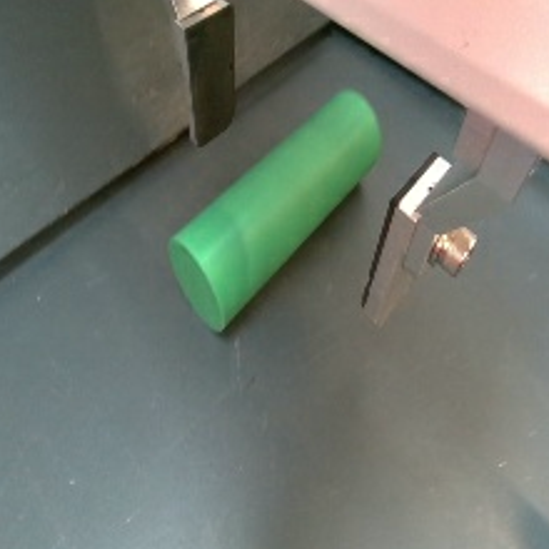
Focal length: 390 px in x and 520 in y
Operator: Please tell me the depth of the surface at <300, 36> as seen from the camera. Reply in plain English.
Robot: Looking through the camera, the surface at <300, 36> is about 246 mm away.
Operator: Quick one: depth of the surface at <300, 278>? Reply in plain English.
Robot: The scene depth at the surface at <300, 278> is 172 mm.
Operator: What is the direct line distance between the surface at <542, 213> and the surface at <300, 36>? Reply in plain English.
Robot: The direct distance between the surface at <542, 213> and the surface at <300, 36> works out to 155 mm.
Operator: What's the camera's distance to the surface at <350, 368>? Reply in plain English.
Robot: Along the camera's viewing axis, the surface at <350, 368> is 152 mm out.
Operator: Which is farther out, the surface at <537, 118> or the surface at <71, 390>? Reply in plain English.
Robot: Of the surface at <537, 118> and the surface at <71, 390>, the camera is farther from the surface at <71, 390>.
